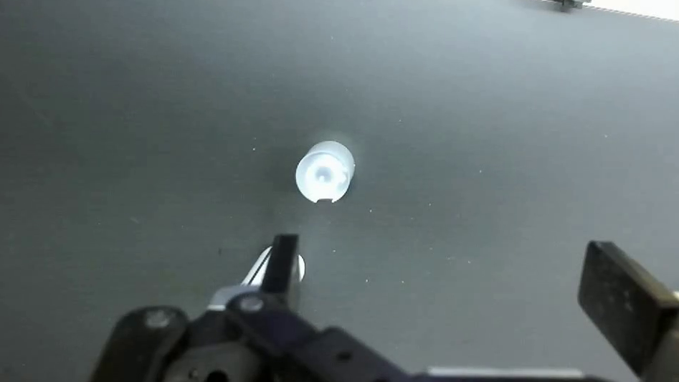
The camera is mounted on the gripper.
* **the point at column 426, row 87 camera range:** 57.9cm.
* **true distance the point at column 126, row 239 to the point at column 426, row 87:** 43.1cm.
* **viewer distance to the point at column 475, row 282:** 64.9cm.
